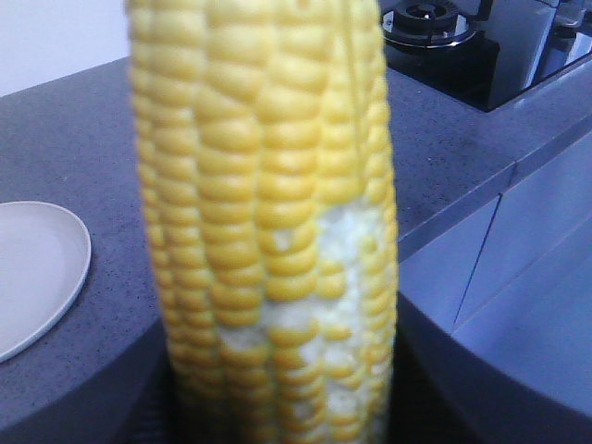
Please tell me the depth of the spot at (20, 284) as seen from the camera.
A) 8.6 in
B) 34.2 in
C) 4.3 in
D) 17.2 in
D) 17.2 in

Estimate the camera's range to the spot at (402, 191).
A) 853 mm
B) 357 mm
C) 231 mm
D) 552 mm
D) 552 mm

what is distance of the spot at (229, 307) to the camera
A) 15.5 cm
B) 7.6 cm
B) 7.6 cm

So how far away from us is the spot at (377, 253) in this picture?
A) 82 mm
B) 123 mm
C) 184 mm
A) 82 mm

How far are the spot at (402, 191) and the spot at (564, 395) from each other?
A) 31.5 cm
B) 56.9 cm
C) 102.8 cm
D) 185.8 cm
C) 102.8 cm

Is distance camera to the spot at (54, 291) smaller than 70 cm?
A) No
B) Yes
B) Yes

